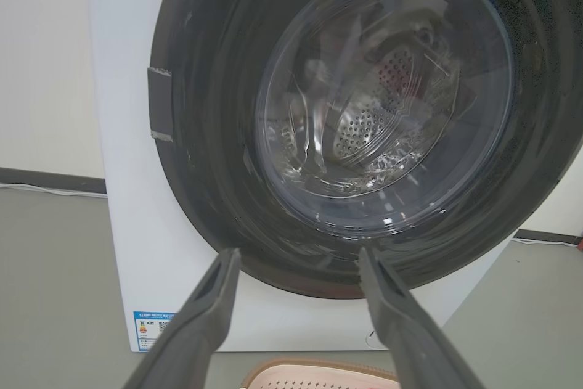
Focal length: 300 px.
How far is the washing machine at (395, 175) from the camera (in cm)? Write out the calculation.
Real span ≈ 55.0 cm
Edge pixels: (106, 175), (561, 175)
Span in pixels = 561 - 106 = 455 px
Distance from the camera = focal length × real span / span in pixels = 300 × 55.0 / 455 = 36.3 cm
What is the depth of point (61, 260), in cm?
65.8
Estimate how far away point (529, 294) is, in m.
0.882
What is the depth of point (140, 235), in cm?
37.5
